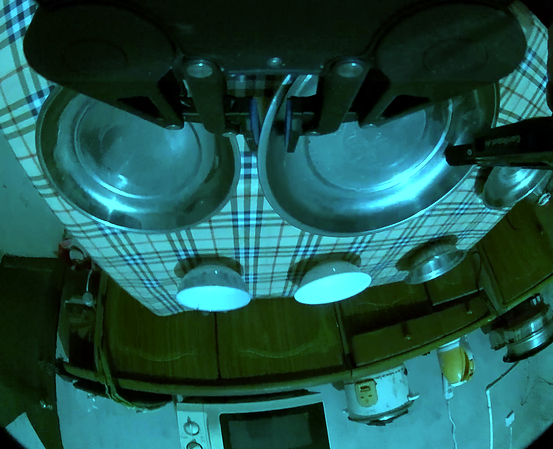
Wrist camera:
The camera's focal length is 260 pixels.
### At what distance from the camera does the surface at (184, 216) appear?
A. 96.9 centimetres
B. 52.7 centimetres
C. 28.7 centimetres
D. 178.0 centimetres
C

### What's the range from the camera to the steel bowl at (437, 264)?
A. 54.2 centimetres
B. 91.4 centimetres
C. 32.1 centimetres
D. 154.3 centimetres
A

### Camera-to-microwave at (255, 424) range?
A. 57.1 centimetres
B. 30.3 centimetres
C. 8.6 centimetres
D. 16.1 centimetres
A

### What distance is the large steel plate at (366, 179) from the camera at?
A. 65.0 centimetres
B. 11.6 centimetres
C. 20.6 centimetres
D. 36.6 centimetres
C

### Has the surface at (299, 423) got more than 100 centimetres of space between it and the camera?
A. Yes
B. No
B

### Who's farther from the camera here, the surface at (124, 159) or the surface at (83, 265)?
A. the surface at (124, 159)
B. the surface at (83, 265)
B

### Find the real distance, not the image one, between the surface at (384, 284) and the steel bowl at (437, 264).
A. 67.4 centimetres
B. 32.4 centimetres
B

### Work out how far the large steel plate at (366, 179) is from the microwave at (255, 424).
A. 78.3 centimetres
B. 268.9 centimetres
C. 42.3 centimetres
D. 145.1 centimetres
A

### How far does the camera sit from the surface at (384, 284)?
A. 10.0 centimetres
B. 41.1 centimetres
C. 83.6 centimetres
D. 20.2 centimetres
C

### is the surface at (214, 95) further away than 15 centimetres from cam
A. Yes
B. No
B

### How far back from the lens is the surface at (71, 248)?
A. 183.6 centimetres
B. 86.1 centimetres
B

